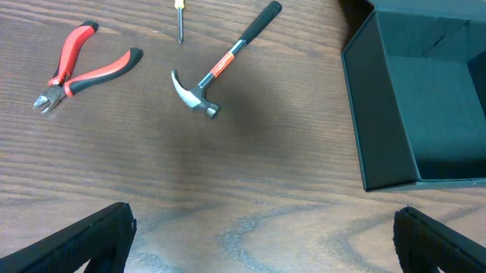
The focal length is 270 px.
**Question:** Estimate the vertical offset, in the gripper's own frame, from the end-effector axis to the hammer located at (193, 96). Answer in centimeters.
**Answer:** 2.3 cm down

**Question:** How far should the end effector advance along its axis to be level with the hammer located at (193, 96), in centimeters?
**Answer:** about 19.3 cm

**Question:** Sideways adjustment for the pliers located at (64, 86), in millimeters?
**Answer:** 196 mm to the left

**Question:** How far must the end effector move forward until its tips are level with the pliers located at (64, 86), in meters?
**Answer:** about 0.177 m

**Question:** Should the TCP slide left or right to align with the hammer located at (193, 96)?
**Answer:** left

